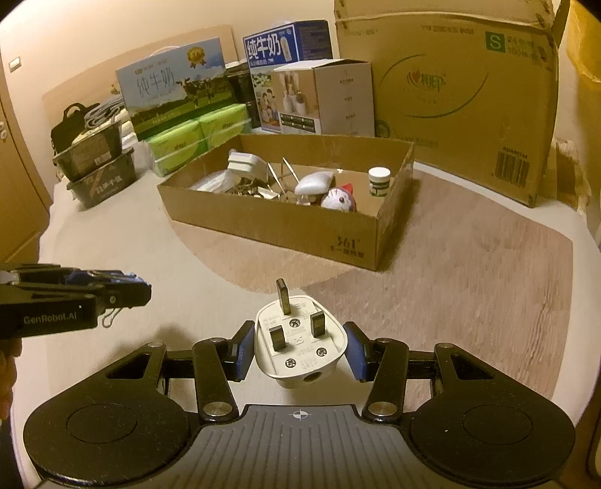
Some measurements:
- At what distance from the camera does pixel [342, 166] appear?
[1] 45.8 cm [2] 86.9 cm
- 1
- What is the distance between the camera and the small white jar @ [378, 181]?
[1] 72.6 cm [2] 37.0 cm
- 2
- Compute the depth of the white three-pin plug @ [301, 348] in camera coordinates.
[1] 6.3 cm [2] 12.4 cm
- 2
- Between the small white jar @ [378, 181] and the white three-pin plug @ [301, 348], how far is it?
[1] 30.8 cm [2] 15.6 cm
- 1
